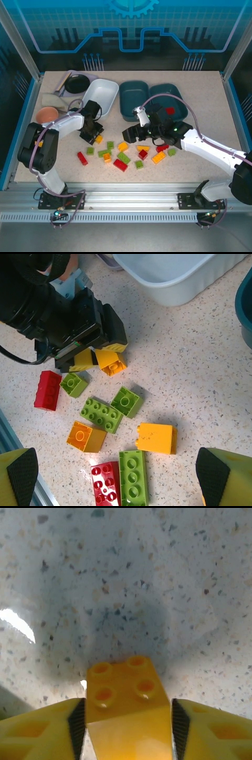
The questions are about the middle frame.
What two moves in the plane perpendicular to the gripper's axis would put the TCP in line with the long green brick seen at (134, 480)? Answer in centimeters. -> The offset is 2.3 centimetres right and 14.8 centimetres down.
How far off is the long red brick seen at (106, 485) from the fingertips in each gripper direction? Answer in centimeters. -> 1.0 centimetres left, 15.1 centimetres down and 10.0 centimetres forward, relative to the hand.
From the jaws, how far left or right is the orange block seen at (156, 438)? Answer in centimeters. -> About 4.6 centimetres right.
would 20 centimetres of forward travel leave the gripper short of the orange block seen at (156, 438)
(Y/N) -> N
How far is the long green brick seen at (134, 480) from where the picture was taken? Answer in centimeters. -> I'd say 25.2 centimetres.
